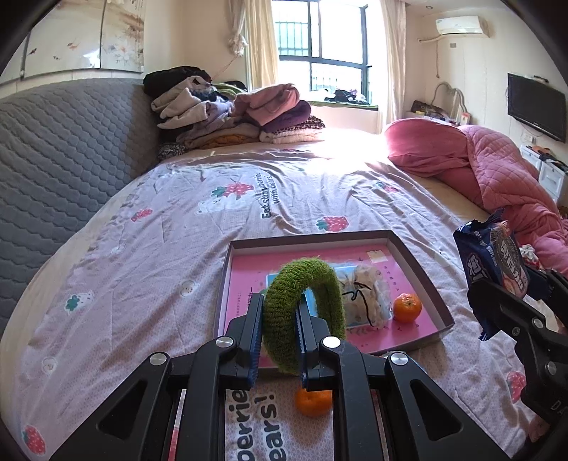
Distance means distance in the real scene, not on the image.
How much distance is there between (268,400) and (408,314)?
197 millimetres

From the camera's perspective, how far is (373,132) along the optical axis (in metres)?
2.56

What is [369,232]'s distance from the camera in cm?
37.9

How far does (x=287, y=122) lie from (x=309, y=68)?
8.149ft

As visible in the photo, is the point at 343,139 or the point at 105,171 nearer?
the point at 105,171

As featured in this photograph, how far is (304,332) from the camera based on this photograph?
86mm

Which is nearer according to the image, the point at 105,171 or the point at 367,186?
the point at 367,186

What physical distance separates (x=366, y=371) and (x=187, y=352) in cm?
23.6

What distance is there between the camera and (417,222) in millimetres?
444

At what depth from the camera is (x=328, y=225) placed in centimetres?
45.3

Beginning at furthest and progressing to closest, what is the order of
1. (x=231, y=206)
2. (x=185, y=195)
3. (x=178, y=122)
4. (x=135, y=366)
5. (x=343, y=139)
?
(x=343, y=139)
(x=178, y=122)
(x=185, y=195)
(x=231, y=206)
(x=135, y=366)

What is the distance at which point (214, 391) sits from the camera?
5.5cm

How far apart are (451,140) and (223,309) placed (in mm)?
945

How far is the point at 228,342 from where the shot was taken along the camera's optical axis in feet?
0.26

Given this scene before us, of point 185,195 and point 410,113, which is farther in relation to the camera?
point 410,113

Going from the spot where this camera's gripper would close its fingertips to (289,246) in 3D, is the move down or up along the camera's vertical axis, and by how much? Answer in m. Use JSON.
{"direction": "up", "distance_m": 0.029}

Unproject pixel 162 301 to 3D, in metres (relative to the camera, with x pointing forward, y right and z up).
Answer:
(0.287, -0.178, -0.087)

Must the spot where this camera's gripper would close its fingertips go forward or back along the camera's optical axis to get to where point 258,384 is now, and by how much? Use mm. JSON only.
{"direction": "forward", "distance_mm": 71}

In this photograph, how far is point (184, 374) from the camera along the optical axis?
0.06 m

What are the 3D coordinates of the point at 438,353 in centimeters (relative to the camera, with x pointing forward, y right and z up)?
(20.4, 20.6, -14.3)

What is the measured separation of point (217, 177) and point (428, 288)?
2.093ft

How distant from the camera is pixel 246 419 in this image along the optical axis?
16.7cm

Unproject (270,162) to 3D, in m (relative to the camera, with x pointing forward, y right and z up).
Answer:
(0.767, -0.037, 0.297)

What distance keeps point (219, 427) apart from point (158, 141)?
1385 millimetres

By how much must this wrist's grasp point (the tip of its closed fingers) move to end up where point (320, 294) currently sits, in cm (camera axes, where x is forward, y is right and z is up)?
(1.1, 2.6, 0.1)

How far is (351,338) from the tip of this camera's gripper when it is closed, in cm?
16.4

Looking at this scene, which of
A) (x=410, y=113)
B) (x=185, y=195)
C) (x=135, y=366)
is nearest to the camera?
(x=135, y=366)
